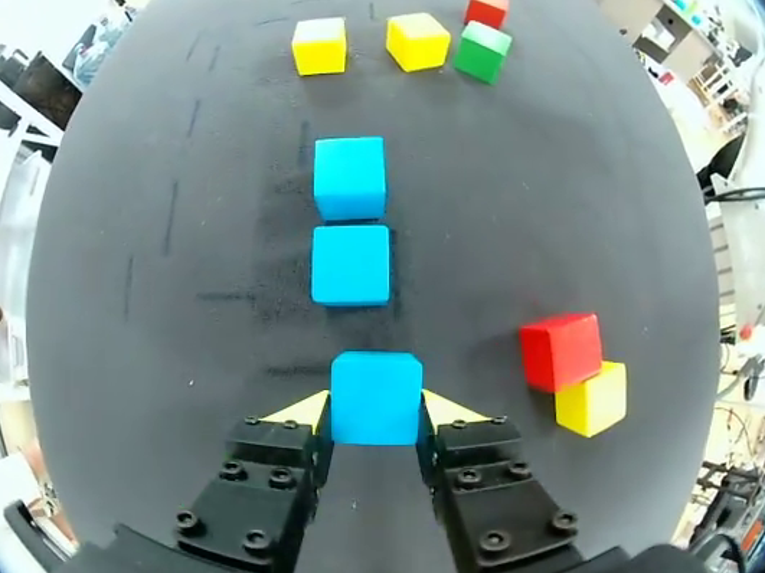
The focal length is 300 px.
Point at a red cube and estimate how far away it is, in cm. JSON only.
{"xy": [564, 353], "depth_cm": 11.2}
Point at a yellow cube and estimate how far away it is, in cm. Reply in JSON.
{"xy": [588, 406], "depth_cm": 10.8}
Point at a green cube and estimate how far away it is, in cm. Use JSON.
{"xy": [480, 56], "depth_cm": 14.9}
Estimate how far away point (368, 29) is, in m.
0.176
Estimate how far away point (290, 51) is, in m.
0.173
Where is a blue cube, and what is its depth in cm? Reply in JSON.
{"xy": [349, 187], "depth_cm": 12.3}
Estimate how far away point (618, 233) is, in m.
0.152
